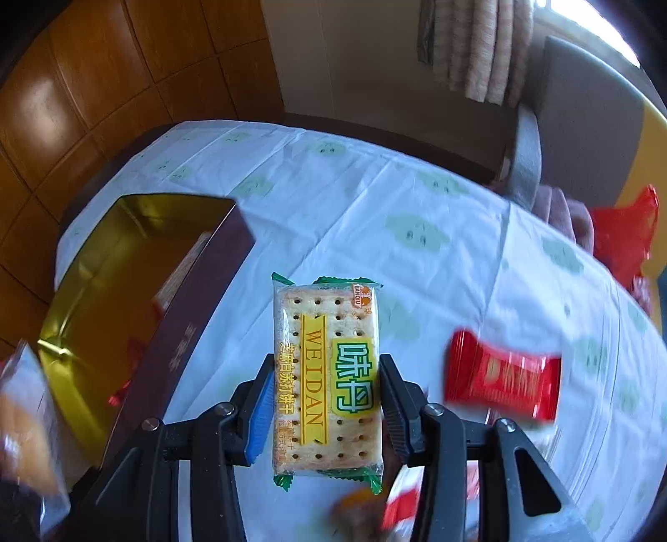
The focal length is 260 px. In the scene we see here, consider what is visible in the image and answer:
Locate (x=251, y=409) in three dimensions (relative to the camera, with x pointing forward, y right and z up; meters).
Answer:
(0.077, -0.026, -0.040)

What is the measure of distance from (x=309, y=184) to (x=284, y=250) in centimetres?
10.6

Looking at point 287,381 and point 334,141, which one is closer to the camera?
point 287,381

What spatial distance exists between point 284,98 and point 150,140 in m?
1.189

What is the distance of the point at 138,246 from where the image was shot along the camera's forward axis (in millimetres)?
295

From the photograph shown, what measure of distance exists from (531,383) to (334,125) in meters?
1.629

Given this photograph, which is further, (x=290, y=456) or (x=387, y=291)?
(x=387, y=291)

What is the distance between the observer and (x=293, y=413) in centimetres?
9.3

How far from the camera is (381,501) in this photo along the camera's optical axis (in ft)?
0.383

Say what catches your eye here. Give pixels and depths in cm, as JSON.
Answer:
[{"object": "soda cracker packet", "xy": [327, 375], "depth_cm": 10.2}, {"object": "red packet", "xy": [500, 380], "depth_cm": 15.6}, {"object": "table", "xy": [334, 200], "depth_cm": 27.7}]

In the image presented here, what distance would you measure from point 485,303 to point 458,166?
1169 millimetres

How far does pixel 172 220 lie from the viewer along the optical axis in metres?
0.302

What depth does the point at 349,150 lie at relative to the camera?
327mm

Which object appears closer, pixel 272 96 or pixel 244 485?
pixel 244 485

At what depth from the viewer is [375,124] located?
46.52 inches

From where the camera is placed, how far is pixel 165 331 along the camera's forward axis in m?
0.164

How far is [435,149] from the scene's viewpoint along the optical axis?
1.084 metres

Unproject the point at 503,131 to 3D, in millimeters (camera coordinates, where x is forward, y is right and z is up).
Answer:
(738, 753, 683)
